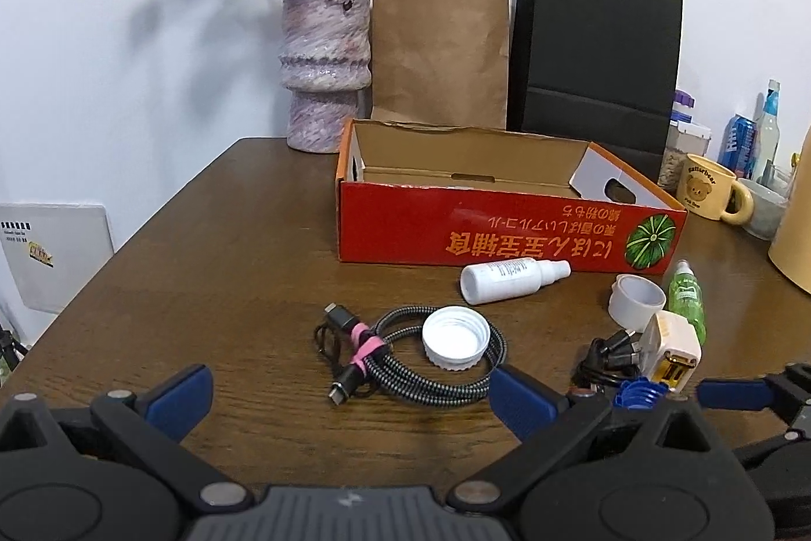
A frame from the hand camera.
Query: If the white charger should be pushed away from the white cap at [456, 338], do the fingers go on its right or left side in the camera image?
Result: left
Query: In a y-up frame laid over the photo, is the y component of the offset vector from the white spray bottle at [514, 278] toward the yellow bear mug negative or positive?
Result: positive
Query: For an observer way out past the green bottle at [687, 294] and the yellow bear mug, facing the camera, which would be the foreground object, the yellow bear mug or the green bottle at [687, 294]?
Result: the yellow bear mug
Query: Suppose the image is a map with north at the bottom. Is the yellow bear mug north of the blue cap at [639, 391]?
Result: no
